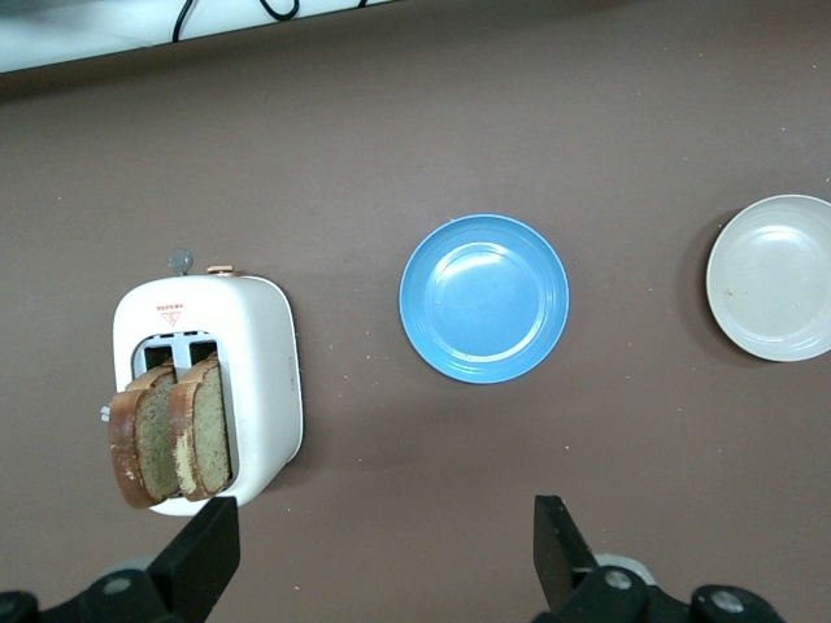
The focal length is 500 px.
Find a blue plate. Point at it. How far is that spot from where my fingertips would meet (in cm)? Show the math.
Where the fingertips would meet: at (388, 507), depth: about 16.4 cm
Blue plate: at (483, 297), depth: about 60.6 cm
Forward = object depth - fingertip depth = 60.6 - 16.4 = 44.2 cm
Right of the fingertips: about 8.7 cm
Down from the fingertips: about -8.6 cm
Total distance = sqrt(forward^2 + right^2 + down^2) = sqrt(44.2^2 + 8.7^2 + (-8.6)^2) = 45.9 cm
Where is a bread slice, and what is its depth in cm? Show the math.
Pixel: (139, 427)
Edges: (140, 376), (145, 507)
Size in pixels = sqrt((145 - 140)^2 + (507 - 376)^2) = 131 px
Real size: about 10.5 cm
Distance from the camera = focal length * real size / size in pixels = 500 * 10.5 / 131 = 40.1 cm
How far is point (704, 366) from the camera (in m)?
0.62
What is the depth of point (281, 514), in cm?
62.3
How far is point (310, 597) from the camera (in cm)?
62.7
